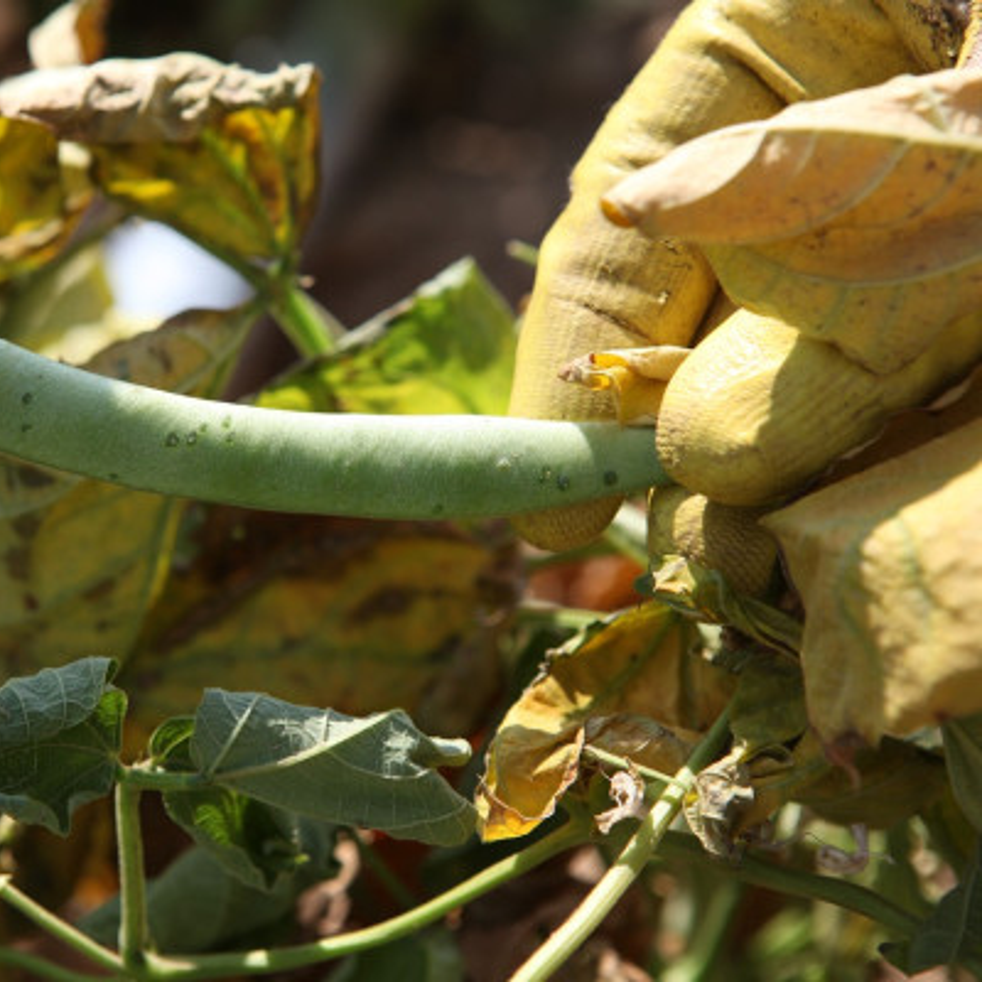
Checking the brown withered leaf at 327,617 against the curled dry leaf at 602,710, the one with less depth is the curled dry leaf.
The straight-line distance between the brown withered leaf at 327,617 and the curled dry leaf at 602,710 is 7.5 cm.
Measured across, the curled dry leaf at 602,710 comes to 2.3 cm.
